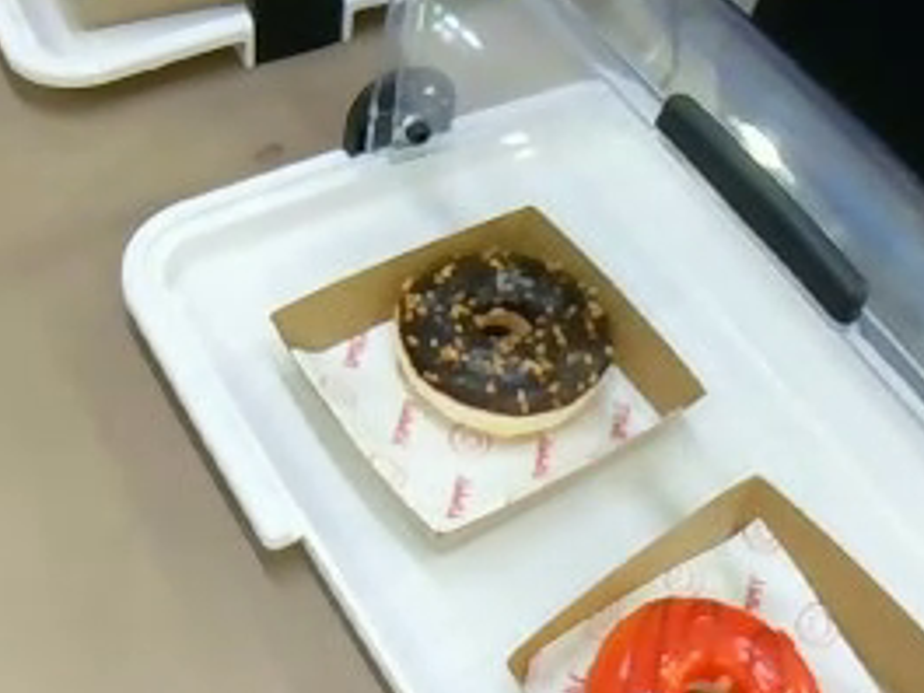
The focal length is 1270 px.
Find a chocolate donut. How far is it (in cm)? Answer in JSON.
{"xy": [498, 334], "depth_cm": 54.0}
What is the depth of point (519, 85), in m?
0.631
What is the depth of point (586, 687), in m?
0.454
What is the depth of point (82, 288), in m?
0.556
